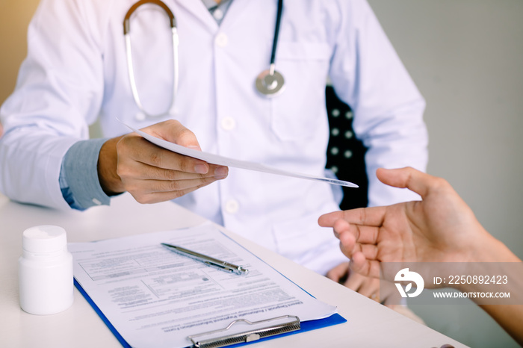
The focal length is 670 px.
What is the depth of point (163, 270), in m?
0.746
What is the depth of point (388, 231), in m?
0.879
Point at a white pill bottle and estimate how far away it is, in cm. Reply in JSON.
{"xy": [45, 271], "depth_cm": 64.5}
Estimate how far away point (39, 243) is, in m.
0.643
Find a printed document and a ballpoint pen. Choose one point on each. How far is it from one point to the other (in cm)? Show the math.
Printed document: at (234, 161), depth ≈ 64.2 cm
Ballpoint pen: at (207, 259), depth ≈ 76.6 cm
Difference across the image ≈ 11.5 cm
Depth difference = 76.6 - 64.2 = 12.4 cm
Total distance = √(difference across the image² + depth difference²) = √(11.5² + 12.4²) = 16.9 cm
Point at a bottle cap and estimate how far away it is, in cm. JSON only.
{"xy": [44, 239], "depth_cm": 64.2}
